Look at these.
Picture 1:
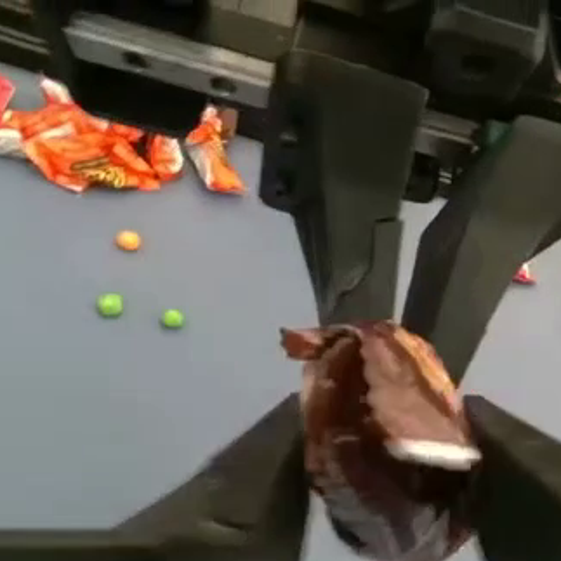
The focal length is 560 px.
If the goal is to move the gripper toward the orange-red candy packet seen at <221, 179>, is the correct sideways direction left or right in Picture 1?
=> Left
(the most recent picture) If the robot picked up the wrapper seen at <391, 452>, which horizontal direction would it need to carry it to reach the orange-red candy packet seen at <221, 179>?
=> Left
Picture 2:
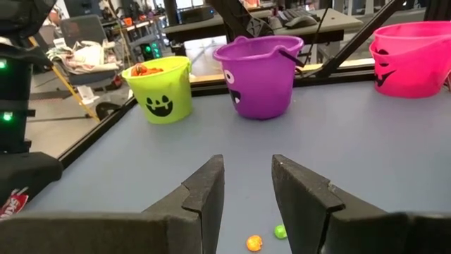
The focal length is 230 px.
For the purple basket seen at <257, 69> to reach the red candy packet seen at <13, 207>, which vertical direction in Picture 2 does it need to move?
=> Down
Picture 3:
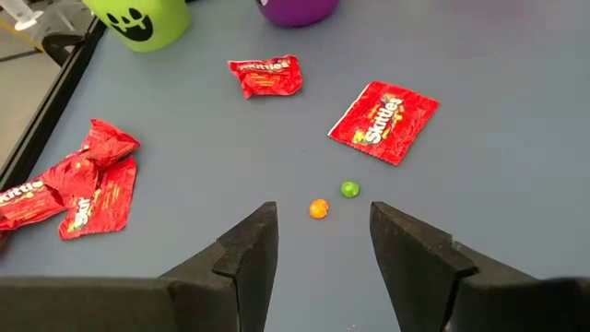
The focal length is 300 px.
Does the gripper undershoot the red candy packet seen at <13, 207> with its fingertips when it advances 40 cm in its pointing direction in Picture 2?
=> Nope
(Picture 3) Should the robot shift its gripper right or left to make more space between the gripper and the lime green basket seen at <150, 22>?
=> Right
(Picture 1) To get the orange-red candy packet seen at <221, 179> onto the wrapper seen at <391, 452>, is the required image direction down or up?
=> Down
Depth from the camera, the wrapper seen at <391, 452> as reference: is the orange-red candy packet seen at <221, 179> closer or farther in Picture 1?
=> Farther
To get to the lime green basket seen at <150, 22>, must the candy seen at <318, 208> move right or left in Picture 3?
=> Left
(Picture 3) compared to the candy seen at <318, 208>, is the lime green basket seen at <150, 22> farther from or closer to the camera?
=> Farther
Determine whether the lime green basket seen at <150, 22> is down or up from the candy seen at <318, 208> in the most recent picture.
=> Up
